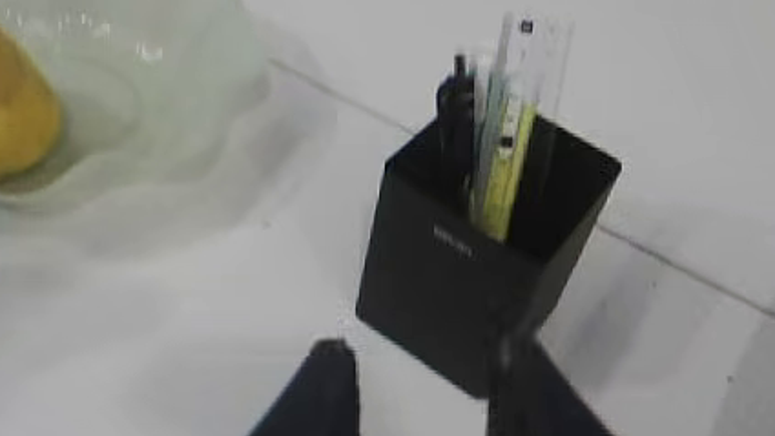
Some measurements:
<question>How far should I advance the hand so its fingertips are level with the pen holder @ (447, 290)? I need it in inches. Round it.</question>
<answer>8in</answer>
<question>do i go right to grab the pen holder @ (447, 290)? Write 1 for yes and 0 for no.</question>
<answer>1</answer>
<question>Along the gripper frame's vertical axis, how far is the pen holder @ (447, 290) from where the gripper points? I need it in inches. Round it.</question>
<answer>5in down</answer>
